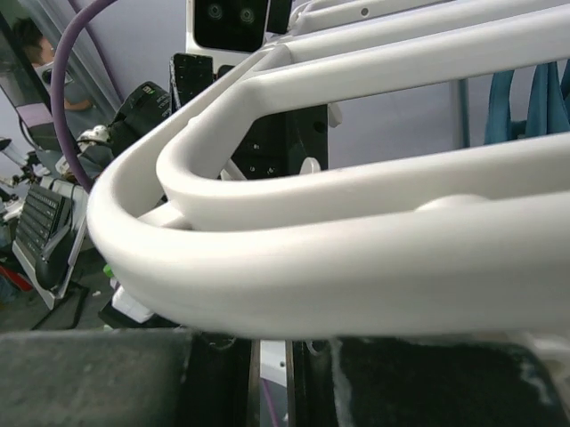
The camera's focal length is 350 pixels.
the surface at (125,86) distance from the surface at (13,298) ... 3501 mm
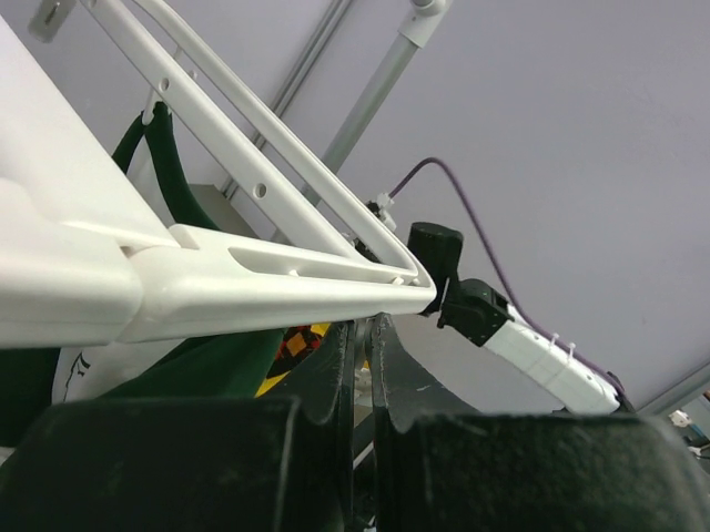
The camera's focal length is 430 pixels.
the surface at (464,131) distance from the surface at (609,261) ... 376 mm
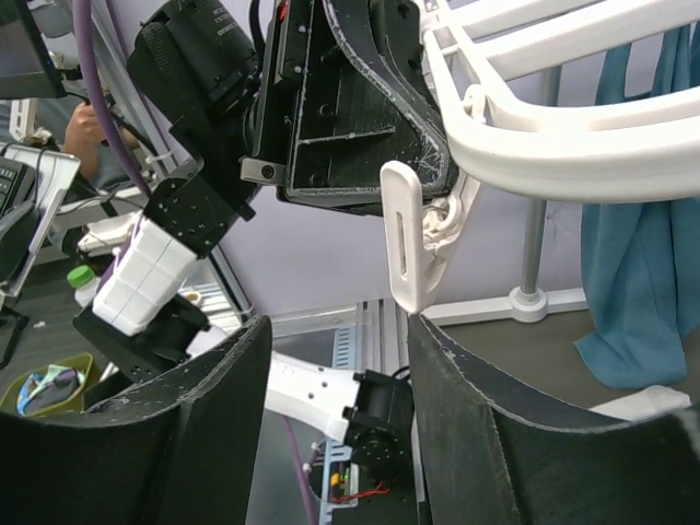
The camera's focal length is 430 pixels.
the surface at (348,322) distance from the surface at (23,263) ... 480 mm
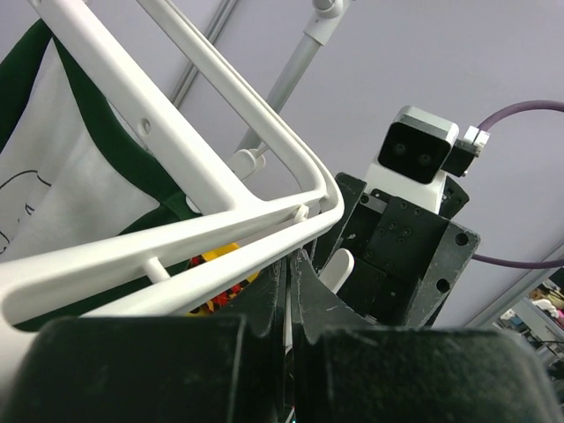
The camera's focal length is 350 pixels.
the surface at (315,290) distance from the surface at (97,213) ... 203 mm
